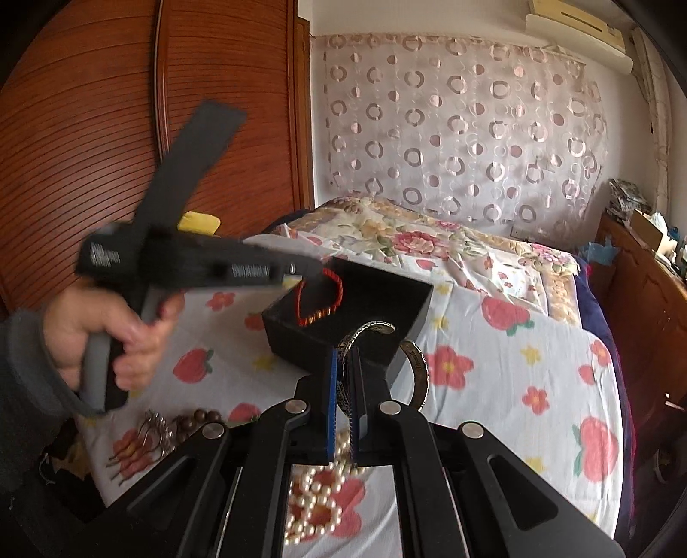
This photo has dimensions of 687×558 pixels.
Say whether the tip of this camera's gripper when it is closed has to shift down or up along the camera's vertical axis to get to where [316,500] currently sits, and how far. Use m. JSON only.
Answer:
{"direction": "down", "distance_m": 0.114}

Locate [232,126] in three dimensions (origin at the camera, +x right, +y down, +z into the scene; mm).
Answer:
(-57, -85, 111)

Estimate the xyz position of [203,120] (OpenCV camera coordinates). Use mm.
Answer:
(-71, -86, 100)

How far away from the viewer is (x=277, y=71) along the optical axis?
2.927 feet

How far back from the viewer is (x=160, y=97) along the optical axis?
516mm

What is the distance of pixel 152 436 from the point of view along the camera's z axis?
0.174 m

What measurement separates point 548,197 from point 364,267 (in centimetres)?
195.3

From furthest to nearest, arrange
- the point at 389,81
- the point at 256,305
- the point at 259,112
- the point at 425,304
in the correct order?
the point at 389,81
the point at 259,112
the point at 256,305
the point at 425,304

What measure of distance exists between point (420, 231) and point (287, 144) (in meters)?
0.783

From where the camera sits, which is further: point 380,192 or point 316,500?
point 380,192

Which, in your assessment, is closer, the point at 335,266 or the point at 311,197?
the point at 335,266

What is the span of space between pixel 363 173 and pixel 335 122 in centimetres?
51.6

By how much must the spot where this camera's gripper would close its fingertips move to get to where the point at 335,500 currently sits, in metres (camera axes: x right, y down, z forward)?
(-0.006, 0.119, 0.020)

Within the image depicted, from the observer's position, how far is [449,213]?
1910mm

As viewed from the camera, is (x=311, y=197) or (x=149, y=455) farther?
(x=311, y=197)

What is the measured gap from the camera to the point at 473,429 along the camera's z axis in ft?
0.208

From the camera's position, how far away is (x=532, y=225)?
62.33 inches

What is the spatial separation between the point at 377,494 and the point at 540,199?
2098 millimetres

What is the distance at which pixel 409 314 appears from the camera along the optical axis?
29.2 centimetres

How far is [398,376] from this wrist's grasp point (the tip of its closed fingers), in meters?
0.137

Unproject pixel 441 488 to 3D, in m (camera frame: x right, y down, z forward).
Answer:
(0.023, 0.045, 0.044)

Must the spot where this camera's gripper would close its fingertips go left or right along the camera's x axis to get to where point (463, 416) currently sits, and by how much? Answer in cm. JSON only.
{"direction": "right", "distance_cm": 10.9}

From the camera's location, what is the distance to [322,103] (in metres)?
1.849

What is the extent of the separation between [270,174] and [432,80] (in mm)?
1407

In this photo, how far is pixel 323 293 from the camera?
31.0 centimetres

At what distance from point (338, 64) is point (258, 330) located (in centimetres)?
228.3

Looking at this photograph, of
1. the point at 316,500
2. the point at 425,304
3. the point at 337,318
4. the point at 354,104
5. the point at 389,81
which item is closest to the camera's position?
the point at 316,500
